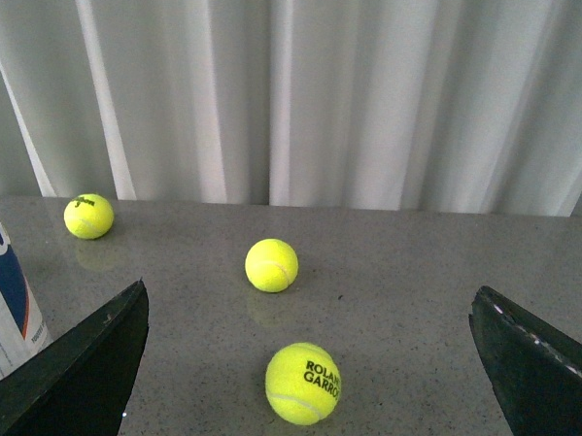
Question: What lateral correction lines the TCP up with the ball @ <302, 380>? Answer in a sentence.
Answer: It comes to 1.8 centimeters right.

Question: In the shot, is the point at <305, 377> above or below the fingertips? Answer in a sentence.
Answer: In the shot, the point at <305, 377> is below the fingertips.

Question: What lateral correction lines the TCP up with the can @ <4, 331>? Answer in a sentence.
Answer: It comes to 21.5 centimeters left.

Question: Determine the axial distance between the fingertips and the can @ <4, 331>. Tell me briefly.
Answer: 13.2 centimeters more.

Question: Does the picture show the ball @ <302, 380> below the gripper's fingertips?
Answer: Yes.

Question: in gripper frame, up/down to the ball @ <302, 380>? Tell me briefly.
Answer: Approximately 21.6 centimeters down.

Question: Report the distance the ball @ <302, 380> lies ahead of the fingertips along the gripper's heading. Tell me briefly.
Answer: Roughly 13.0 centimeters.

